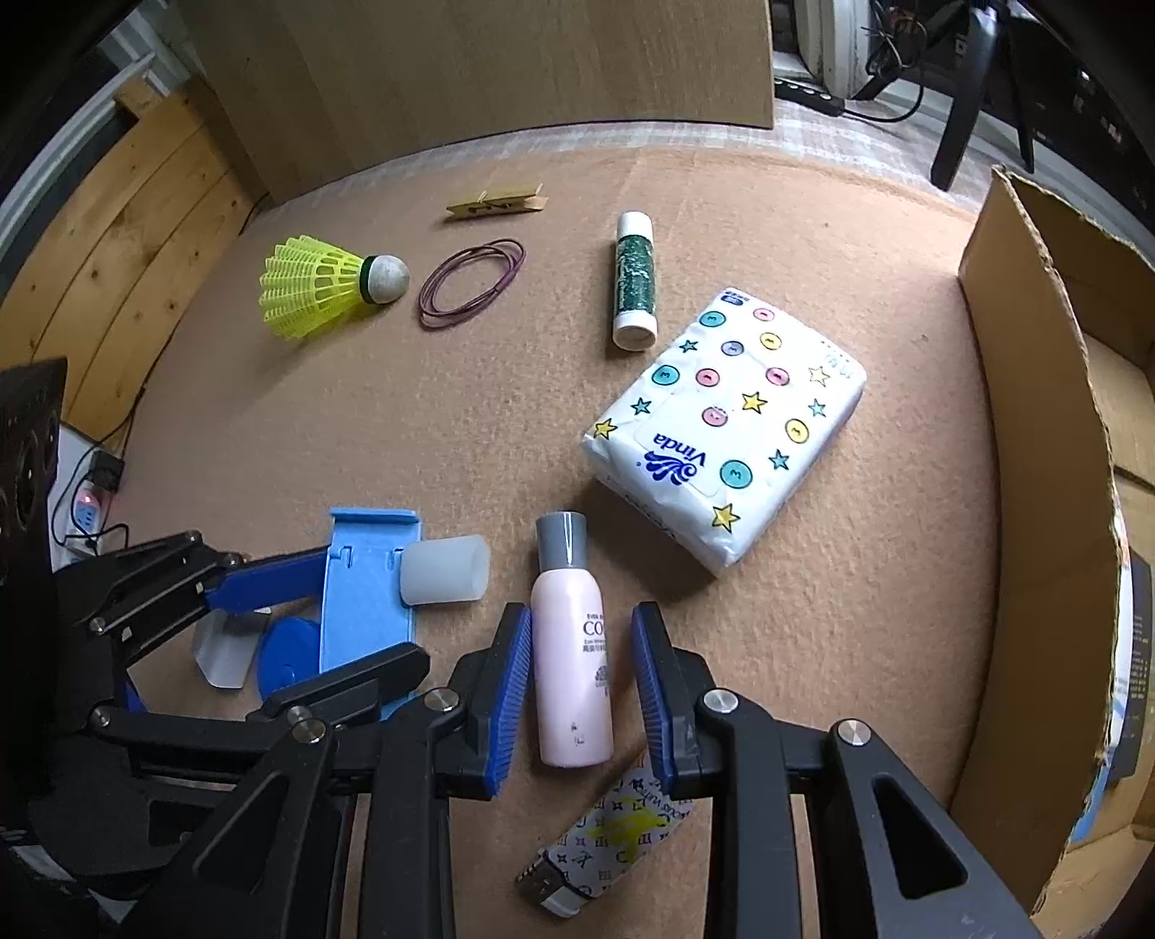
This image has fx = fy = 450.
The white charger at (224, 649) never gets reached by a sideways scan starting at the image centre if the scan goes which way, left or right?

Right

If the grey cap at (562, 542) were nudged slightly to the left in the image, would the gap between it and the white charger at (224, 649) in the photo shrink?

Yes

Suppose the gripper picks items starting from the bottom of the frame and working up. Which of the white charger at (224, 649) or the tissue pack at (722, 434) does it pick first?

The white charger

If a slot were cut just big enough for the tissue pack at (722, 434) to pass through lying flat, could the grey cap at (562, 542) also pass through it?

Yes

